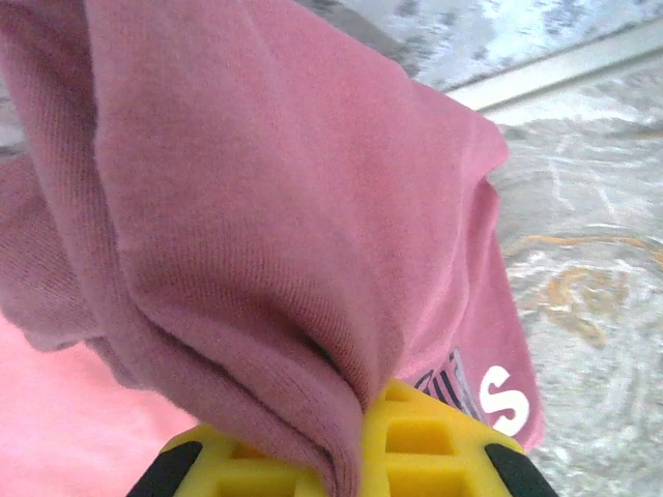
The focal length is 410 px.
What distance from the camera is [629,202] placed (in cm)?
25.9

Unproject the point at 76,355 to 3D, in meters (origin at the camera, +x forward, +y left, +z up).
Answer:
(0.187, 0.121, -0.049)

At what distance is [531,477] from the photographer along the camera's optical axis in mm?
55

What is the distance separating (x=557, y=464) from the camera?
23.2 centimetres

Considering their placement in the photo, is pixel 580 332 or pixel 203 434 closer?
pixel 203 434

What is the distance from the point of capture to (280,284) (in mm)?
61

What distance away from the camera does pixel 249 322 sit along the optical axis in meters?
0.060

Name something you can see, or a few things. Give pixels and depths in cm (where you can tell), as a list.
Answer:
- pink t-shirt (52, 414): 18.6 cm
- marbled table (591, 300): 24.9 cm
- maroon t-shirt (269, 186)

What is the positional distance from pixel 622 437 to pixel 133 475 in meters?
0.262

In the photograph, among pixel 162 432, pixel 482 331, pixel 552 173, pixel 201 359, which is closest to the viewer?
pixel 201 359

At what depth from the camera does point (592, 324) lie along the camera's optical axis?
9.67 inches

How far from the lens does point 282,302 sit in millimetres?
62

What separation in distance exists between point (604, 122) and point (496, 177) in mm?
83

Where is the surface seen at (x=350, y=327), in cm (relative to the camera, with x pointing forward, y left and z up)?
(6.7, -0.2, -1.3)

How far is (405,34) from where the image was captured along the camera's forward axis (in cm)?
23.0

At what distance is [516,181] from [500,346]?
0.381ft

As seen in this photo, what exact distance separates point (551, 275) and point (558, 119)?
10.9 centimetres

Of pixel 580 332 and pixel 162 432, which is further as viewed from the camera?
pixel 580 332
